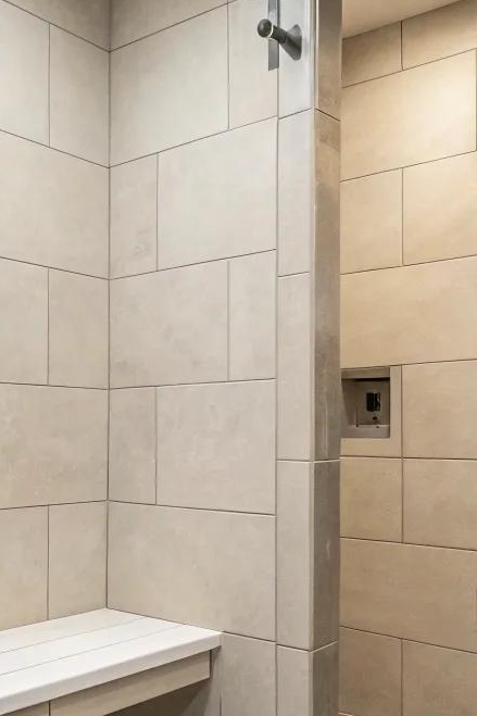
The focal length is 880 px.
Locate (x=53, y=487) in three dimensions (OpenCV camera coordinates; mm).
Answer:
(-575, 404, 2663)

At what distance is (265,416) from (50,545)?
2.59 ft

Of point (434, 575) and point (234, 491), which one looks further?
point (434, 575)

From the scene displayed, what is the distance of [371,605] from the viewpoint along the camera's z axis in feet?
11.0

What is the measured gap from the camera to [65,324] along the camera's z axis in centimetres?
274

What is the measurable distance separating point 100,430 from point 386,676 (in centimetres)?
147

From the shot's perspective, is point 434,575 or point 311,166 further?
point 434,575

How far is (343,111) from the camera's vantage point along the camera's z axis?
3.67m

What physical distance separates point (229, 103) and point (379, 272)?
106 centimetres

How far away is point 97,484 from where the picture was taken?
2809 mm

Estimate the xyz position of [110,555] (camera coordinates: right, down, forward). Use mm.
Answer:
(-423, 655, 2819)

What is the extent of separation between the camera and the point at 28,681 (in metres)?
1.96

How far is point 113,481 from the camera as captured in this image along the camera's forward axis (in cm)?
284

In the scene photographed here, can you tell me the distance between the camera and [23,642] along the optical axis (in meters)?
2.33

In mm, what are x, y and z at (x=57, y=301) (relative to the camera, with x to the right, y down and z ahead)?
(-566, -170, 2722)

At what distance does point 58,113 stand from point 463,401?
66.4 inches

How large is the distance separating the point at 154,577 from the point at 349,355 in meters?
1.27

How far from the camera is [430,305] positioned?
330 cm

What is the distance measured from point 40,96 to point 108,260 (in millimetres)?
537

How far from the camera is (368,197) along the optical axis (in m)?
3.51

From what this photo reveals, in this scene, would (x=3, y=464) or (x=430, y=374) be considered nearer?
(x=3, y=464)
